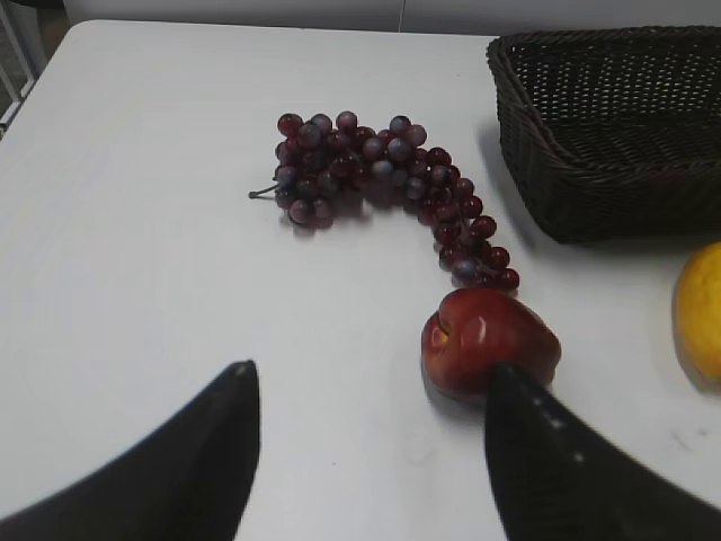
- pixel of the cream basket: no cream basket in this image
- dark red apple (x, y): (490, 339)
